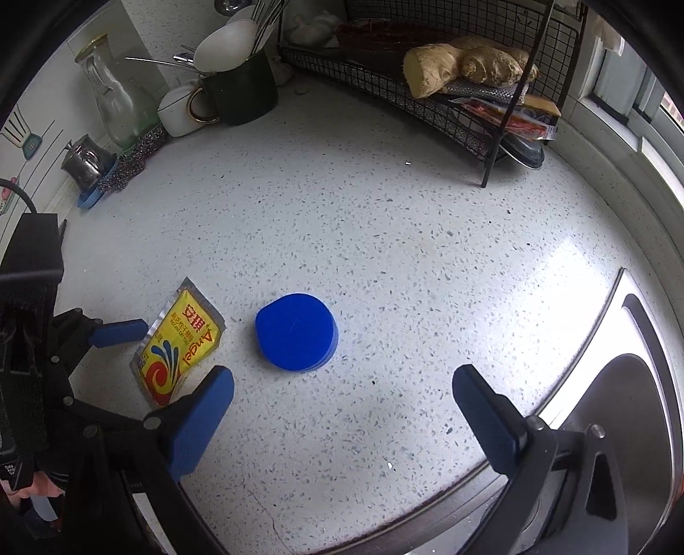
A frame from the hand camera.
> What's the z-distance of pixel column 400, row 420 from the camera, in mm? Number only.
139
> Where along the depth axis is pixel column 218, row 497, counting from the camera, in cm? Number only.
12.7
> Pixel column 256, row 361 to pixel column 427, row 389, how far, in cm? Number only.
11.1
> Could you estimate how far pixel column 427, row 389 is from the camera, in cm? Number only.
14.3
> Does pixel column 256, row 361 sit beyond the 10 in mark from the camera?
no
